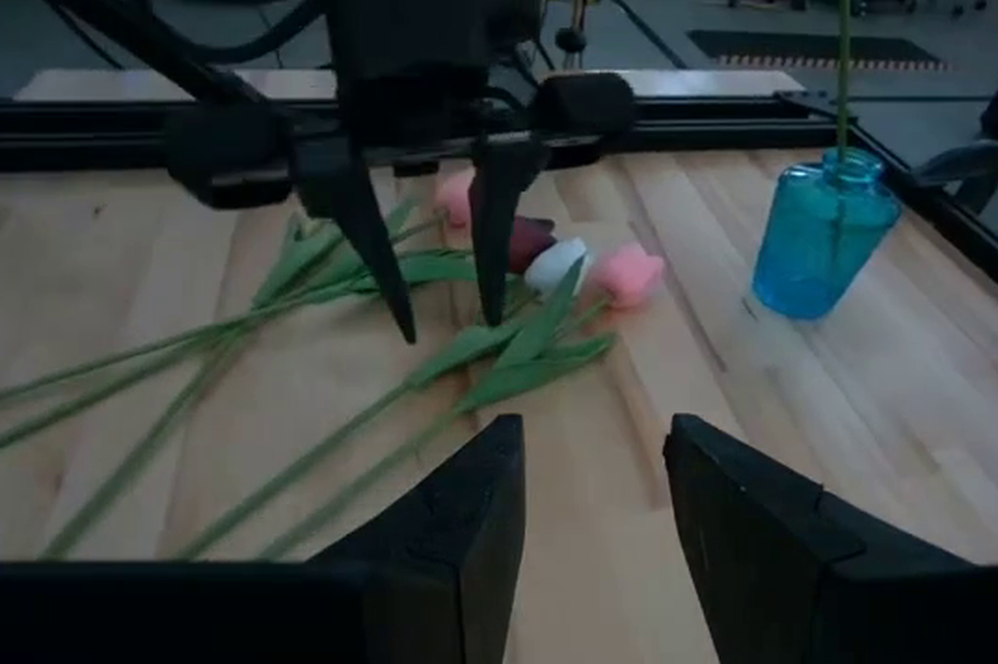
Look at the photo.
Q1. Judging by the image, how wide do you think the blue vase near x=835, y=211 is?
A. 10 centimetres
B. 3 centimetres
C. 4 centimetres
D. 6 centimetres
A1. D

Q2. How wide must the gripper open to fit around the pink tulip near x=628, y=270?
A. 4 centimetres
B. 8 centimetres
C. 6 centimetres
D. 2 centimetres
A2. A

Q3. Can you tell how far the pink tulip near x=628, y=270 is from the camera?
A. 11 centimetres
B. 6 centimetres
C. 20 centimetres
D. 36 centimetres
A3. D

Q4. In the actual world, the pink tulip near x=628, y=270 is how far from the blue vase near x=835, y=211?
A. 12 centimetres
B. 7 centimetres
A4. A

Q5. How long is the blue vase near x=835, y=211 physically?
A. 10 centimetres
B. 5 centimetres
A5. A

